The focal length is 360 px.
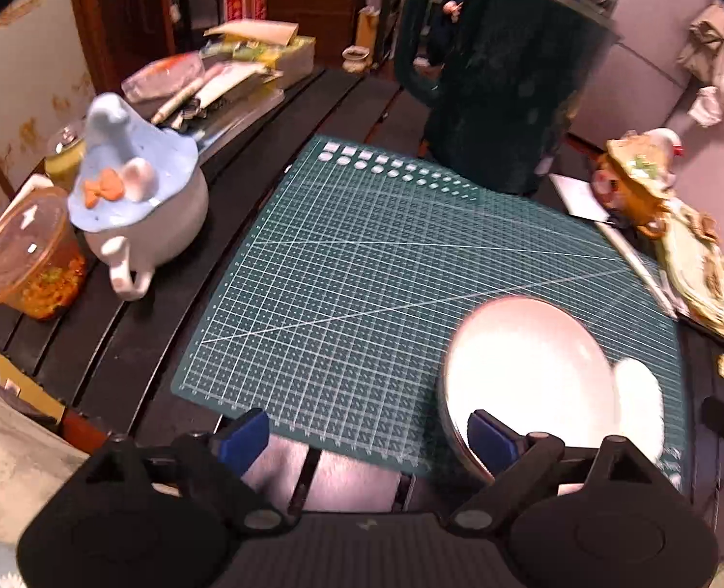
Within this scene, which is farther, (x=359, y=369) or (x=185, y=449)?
(x=359, y=369)

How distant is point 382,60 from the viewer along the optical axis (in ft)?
4.963

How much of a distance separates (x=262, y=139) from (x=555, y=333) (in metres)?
0.331

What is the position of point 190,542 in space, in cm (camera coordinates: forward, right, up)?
(4.5, -3.0, -4.1)

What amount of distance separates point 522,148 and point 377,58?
1577 millimetres

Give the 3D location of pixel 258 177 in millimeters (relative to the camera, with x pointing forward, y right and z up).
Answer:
(316, -96, 110)

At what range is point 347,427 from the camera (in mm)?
208

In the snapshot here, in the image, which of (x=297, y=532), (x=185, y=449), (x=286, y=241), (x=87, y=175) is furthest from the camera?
(x=286, y=241)

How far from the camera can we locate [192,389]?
0.208m

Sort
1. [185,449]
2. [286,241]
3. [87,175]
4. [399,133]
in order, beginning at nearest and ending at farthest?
[185,449] → [87,175] → [286,241] → [399,133]

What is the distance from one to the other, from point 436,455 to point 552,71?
32.4cm

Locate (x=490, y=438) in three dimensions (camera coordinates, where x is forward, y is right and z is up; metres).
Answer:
(0.114, 0.046, -0.050)

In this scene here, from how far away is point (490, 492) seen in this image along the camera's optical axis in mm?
64

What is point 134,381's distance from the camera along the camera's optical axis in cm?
20.6

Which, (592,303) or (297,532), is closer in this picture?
(297,532)

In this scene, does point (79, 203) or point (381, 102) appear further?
point (381, 102)

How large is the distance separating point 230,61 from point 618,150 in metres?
0.465

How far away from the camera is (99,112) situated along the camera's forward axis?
0.150 meters

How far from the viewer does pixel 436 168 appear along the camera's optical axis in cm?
34.9

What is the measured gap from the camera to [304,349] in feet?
0.759

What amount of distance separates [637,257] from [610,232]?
0.045 meters

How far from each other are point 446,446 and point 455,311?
0.329 feet

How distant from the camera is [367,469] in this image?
0.644 ft
